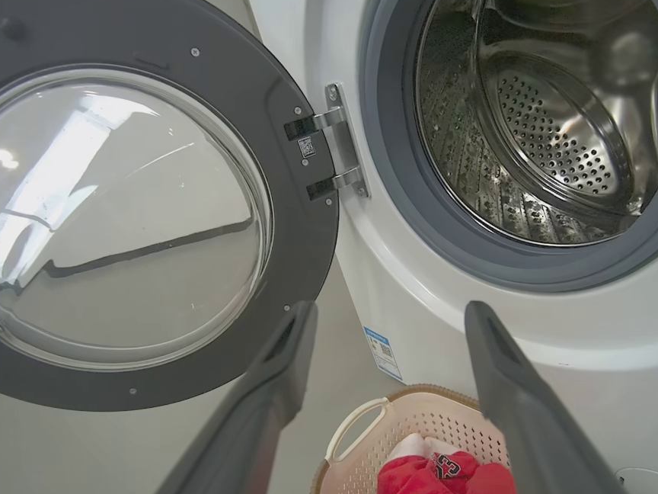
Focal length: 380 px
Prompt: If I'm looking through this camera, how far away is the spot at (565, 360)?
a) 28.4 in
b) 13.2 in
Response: b) 13.2 in

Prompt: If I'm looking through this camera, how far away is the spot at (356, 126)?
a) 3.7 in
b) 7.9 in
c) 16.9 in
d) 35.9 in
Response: c) 16.9 in

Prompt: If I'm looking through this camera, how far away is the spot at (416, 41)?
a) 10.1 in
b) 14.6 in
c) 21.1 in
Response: b) 14.6 in

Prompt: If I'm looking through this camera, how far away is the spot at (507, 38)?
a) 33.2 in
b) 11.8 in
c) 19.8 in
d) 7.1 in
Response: c) 19.8 in

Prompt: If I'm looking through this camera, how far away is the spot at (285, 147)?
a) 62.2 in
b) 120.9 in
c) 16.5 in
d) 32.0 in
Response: c) 16.5 in

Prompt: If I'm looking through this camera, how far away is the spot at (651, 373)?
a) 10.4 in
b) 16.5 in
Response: a) 10.4 in

